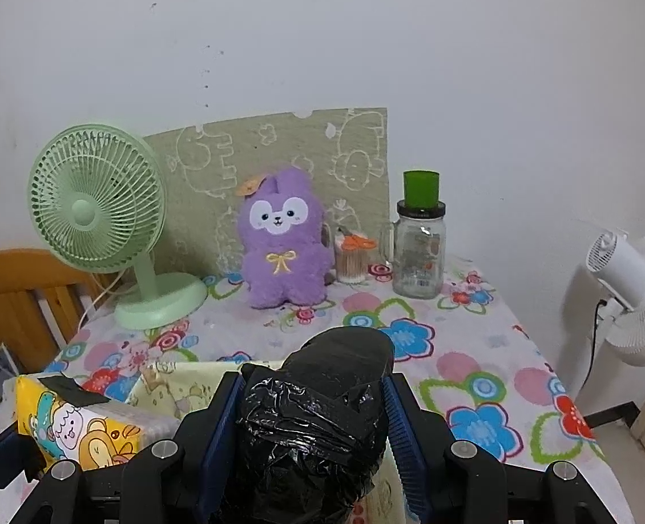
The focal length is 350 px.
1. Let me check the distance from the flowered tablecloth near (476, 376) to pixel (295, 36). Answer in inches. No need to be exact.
22 inches.
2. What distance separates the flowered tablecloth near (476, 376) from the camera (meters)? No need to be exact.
0.35 meters.
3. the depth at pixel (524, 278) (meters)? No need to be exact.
0.67 meters.
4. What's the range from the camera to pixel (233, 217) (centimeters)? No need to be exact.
62 centimeters.
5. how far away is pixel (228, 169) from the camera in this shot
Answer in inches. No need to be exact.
23 inches.
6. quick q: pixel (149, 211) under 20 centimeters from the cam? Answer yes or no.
No.
